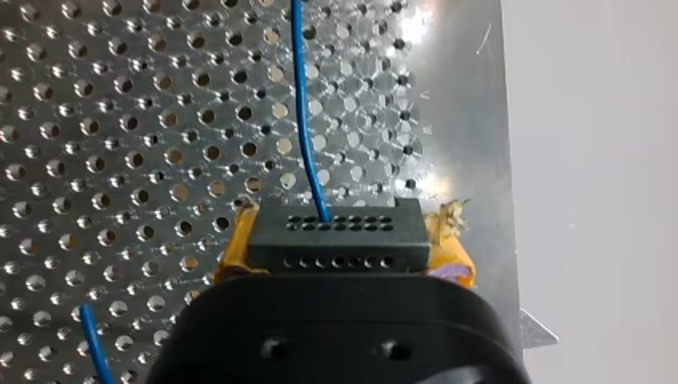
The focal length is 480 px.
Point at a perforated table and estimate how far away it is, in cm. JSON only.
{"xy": [120, 120], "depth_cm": 26.0}
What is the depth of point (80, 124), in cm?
25.8
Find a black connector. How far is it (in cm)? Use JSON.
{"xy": [335, 232], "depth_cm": 12.0}
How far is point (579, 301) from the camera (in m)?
0.33
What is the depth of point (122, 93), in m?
0.26
